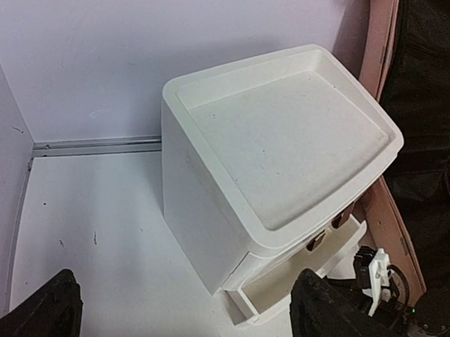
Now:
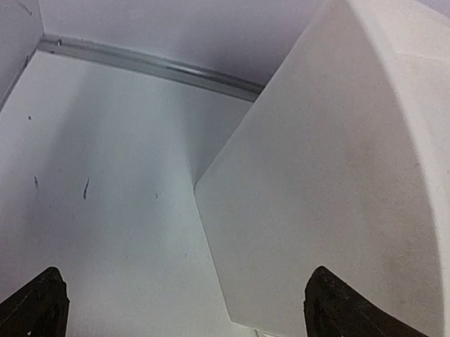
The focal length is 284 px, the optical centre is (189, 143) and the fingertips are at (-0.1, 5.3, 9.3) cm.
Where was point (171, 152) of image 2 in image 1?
[143, 199]
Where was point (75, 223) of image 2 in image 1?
[93, 261]
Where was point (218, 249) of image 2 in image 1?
[187, 250]
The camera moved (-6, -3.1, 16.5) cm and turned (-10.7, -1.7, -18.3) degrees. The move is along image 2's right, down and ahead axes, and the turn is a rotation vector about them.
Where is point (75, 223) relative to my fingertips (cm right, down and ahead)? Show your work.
Match in image 1: (93, 261)
Lens distortion: too large to triangulate
Depth by eye ≈ 28.5 cm
Right of the camera ≈ -12.5 cm
Down from the camera ≈ 8.9 cm
Offset = (right, down, depth) - fingertips = (-12.5, 8.9, 28.5) - (-0.1, 5.3, 9.3) = (-12.4, 3.6, 19.2) cm
Between the fingers? no
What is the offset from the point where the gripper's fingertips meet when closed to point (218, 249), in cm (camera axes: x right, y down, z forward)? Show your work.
Match in image 1: (187, 250)
Lens distortion: small
With the camera's turn undone = (187, 250) rotated by (10.7, 1.7, 18.3) degrees = (172, 189)
Shift in y = 189 - 249 = -60 px
Pixels from centre = 189 - 143 = 46 px
Depth = (focal length * move down - pixels from centre * move ahead) / shift = (284 * (-3.1) - 46 * 16.5) / (-60) = (-880.4 - 759) / (-60) = -1639.4 / (-60) = 27.3 cm
Right of the camera ≈ 2.9 cm
Down from the camera ≈ 10.8 cm
Offset = (right, down, depth) - fingertips = (2.9, 10.8, 27.3) - (-0.1, 5.3, 9.3) = (3.0, 5.5, 18.0) cm
Between the fingers? no
